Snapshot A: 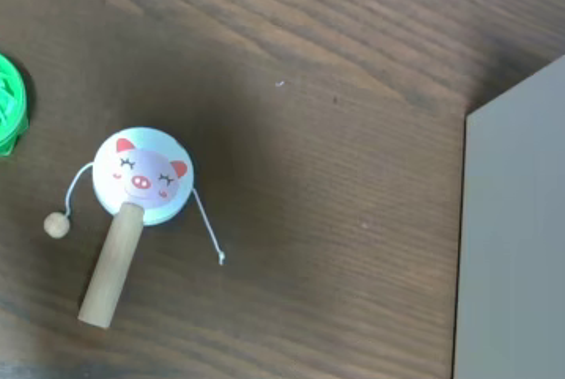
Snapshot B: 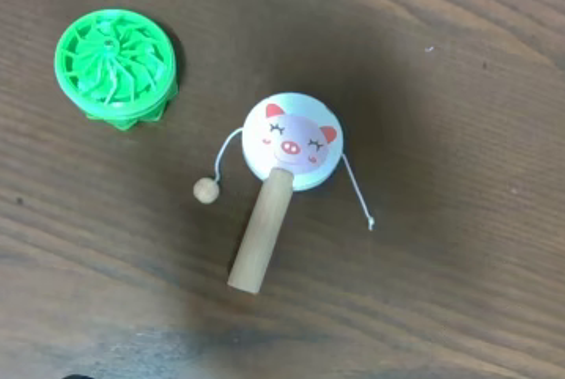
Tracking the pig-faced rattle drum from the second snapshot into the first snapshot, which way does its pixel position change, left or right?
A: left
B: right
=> A
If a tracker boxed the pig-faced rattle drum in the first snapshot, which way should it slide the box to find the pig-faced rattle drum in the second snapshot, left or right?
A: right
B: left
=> A
